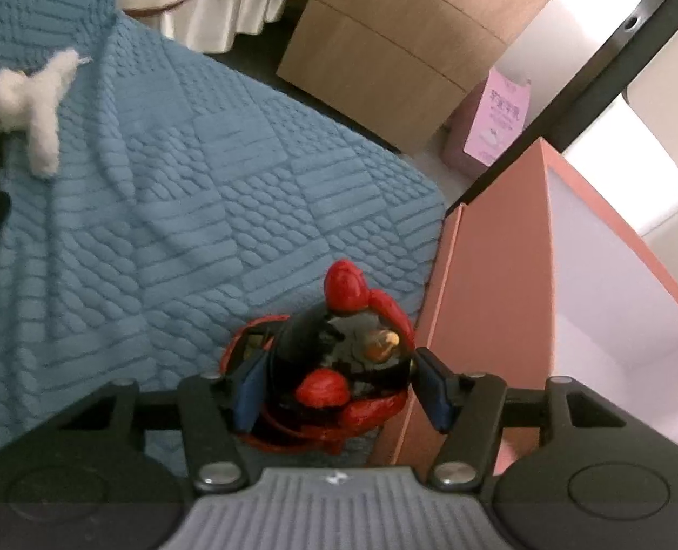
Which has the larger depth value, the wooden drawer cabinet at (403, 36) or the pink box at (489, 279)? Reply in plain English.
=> Comparing the wooden drawer cabinet at (403, 36) with the pink box at (489, 279), the object at greater depth is the wooden drawer cabinet.
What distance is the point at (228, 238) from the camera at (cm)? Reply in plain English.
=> The distance between the lens and the point at (228, 238) is 24.5 centimeters.
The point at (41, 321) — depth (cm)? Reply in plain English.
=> The point at (41, 321) appears at a camera distance of 17.1 centimeters.
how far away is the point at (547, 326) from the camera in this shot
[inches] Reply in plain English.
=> The camera is separated from the point at (547, 326) by 5.8 inches.
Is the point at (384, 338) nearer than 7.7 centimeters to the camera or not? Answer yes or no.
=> No.
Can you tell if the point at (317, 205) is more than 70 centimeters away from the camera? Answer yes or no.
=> No.
